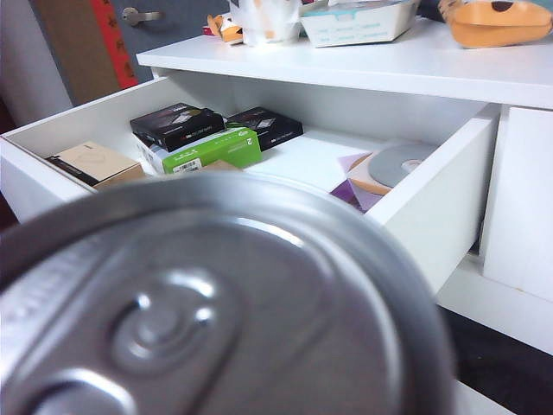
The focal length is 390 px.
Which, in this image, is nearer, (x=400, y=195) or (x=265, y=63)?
(x=400, y=195)

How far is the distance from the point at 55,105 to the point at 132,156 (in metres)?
1.52

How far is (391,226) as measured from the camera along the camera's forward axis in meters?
0.27

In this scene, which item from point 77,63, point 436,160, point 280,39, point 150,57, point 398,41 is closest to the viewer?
point 436,160

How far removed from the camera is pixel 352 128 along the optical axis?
59.6cm

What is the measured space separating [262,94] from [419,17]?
10.76 inches

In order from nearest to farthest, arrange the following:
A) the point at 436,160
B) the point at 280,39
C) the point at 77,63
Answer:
the point at 436,160, the point at 280,39, the point at 77,63

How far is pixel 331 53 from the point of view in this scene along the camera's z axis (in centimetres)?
48.5

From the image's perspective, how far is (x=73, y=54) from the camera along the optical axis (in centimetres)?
170.8

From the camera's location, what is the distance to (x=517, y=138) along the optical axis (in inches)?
12.96

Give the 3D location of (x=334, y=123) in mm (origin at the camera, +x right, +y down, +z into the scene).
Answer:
(83, -130, 613)

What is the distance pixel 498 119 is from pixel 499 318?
0.729 feet

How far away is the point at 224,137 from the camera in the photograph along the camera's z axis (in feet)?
1.90

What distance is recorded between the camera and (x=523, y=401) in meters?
0.47

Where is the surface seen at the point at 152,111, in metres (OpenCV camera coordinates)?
(-0.218, -0.161, 0.666)

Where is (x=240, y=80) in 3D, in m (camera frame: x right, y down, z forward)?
(-0.073, -0.225, 0.706)

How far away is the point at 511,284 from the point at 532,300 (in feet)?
0.08

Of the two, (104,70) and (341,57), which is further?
(104,70)

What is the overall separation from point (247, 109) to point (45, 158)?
0.34 meters

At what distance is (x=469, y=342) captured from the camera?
490 millimetres

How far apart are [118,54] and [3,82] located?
2.004ft

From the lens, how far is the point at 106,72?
183.5cm

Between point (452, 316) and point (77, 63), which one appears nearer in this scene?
point (452, 316)
